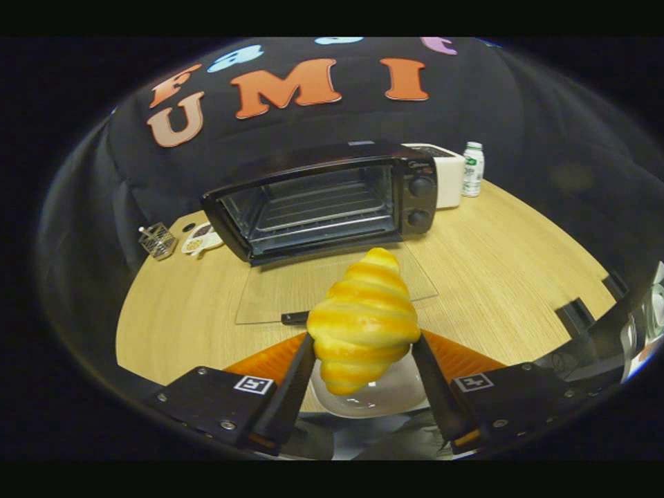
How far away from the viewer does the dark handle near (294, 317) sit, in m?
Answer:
Around 0.225 meters.
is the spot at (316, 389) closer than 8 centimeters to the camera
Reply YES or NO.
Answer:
NO.
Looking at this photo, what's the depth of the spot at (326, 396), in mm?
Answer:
Around 156 millimeters.
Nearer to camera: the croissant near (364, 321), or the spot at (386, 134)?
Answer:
The croissant near (364, 321).
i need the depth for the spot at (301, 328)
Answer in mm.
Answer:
Around 232 millimeters.
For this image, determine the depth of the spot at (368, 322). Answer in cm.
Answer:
Around 10.2 centimeters.
